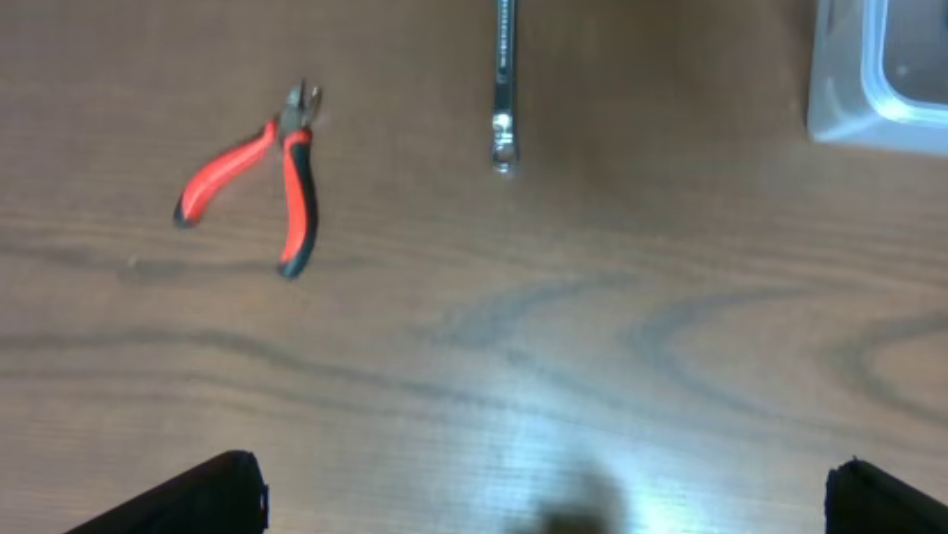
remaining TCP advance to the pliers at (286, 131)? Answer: 26.3 centimetres
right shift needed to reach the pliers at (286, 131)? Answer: no
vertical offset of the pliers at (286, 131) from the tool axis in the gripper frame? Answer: up by 0.5 centimetres
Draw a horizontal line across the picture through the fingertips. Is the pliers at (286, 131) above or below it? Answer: above
